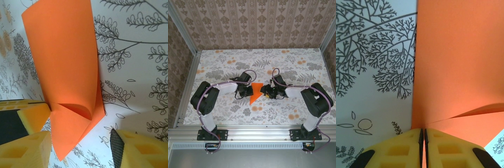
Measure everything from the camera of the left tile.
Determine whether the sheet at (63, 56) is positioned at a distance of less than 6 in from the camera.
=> Yes
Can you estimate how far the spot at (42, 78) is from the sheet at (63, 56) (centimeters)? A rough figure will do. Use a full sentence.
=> From the sheet at (63, 56) to the spot at (42, 78) it is 5 cm.
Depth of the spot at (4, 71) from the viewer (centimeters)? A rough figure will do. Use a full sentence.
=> The depth of the spot at (4, 71) is 27 cm.
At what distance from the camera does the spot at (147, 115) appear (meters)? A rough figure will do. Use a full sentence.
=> The distance between the lens and the spot at (147, 115) is 0.08 m.
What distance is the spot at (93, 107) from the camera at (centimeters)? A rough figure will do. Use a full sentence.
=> From the viewpoint of this photo, the spot at (93, 107) is 11 cm away.
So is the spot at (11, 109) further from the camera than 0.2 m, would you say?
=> No
